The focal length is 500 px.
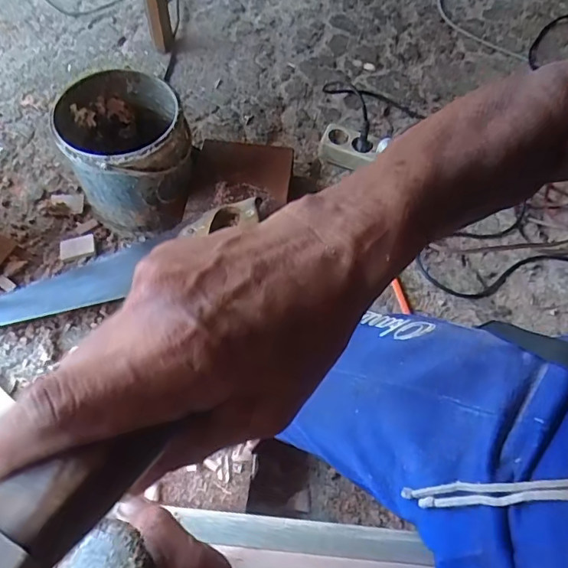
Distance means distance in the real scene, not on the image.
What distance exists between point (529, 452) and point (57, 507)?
0.365 metres

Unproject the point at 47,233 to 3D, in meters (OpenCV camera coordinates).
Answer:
(-0.389, -0.084, 0.822)

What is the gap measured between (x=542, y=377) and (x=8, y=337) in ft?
2.260

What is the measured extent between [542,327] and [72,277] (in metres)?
0.713

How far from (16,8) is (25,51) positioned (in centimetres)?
15.0

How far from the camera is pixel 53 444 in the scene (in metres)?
0.148

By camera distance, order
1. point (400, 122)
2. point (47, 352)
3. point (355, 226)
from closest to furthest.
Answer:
point (355, 226) → point (47, 352) → point (400, 122)

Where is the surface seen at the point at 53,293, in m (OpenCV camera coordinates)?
(-0.333, 0.014, 0.724)

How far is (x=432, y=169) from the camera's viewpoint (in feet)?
0.785

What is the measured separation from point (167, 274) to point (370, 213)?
3.56 inches

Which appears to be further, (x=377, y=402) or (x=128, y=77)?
(x=128, y=77)

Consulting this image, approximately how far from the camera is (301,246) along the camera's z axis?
20.2 cm

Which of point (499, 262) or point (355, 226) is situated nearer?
point (355, 226)

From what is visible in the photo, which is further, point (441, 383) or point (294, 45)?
point (294, 45)

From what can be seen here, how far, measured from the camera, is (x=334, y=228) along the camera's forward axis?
20.9cm

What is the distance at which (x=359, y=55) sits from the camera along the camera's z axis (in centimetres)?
104.1

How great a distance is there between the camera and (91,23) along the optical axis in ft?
3.431

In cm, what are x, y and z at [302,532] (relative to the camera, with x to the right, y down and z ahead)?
(1.9, 24.6, 49.6)

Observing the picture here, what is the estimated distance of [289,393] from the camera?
189 mm

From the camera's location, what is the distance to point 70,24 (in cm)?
104.6

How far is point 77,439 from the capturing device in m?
0.150

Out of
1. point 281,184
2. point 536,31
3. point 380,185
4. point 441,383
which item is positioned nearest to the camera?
point 380,185

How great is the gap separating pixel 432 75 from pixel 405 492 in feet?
2.837
